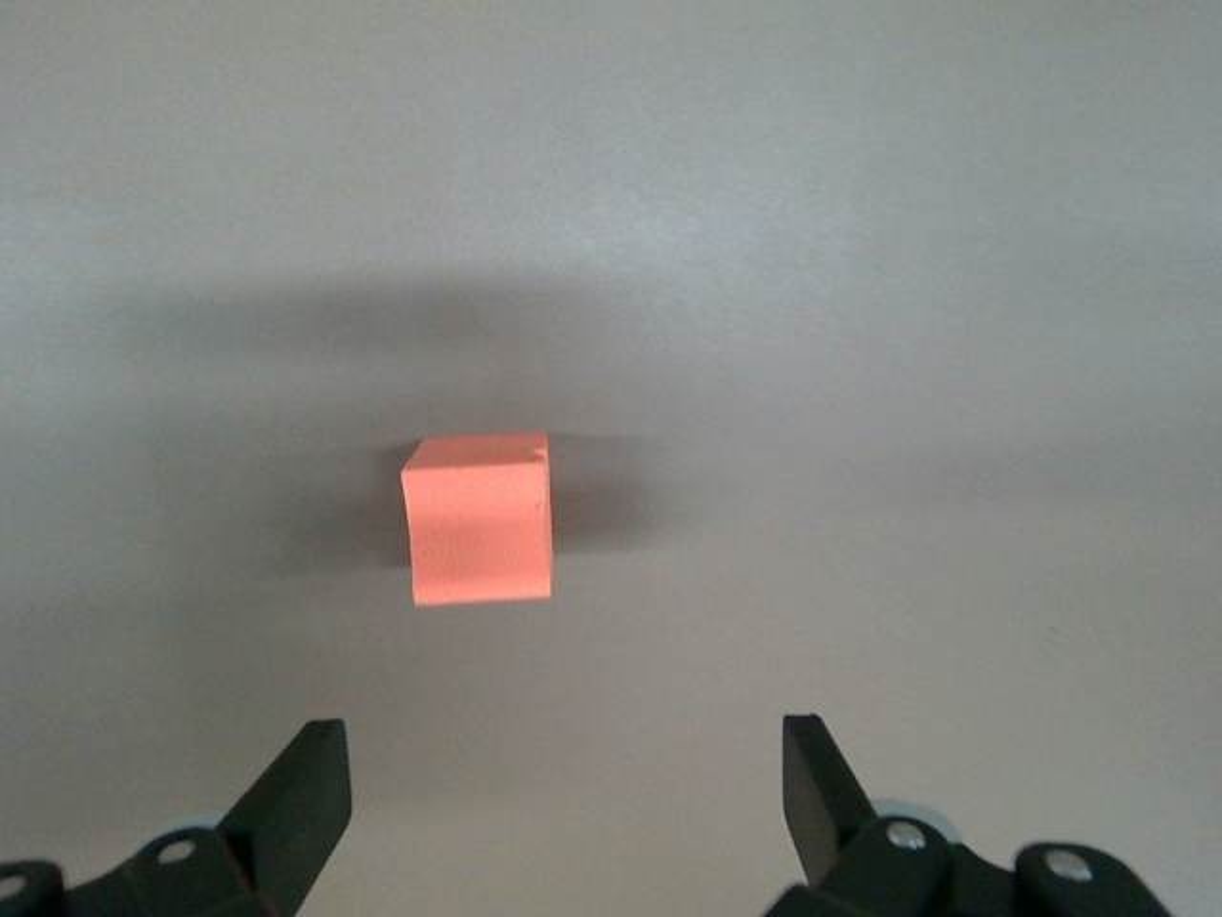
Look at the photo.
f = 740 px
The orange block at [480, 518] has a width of 59 millimeters.
